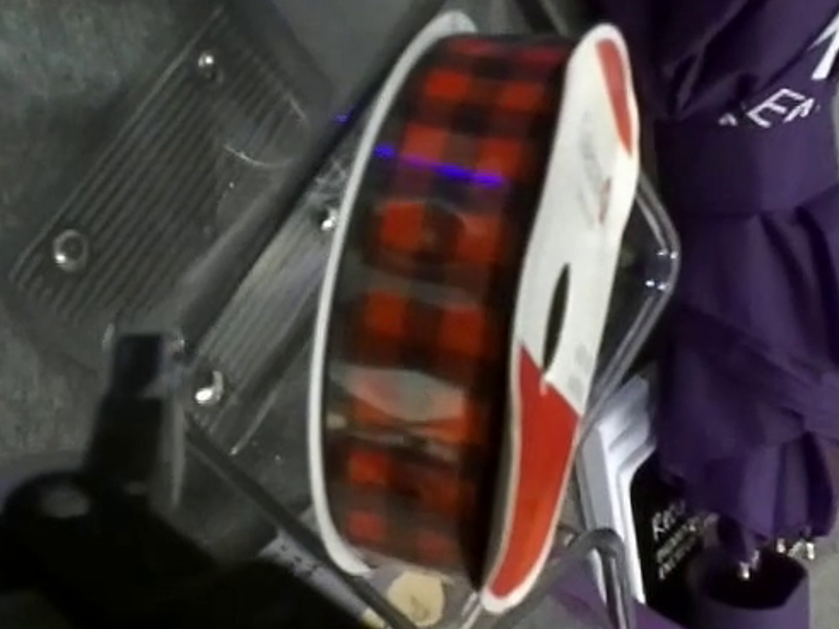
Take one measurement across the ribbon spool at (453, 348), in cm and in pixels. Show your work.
Actual span: about 8.2 cm
Edges: (405, 564), (524, 35)
Span in pixels = sqrt((524 - 405)^2 + (564 - 35)^2) = 542 px
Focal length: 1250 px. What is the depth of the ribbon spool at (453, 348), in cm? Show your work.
Distance = focal length * actual span / span in pixels = 1250 * 8.2 / 542 = 18.9 cm
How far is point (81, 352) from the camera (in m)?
0.261
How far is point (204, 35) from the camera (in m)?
0.265
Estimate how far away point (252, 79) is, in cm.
27.6
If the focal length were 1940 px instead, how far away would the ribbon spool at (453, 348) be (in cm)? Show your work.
Distance = focal length * actual span / span in pixels = 1940 * 8.2 / 542 = 29.4 cm
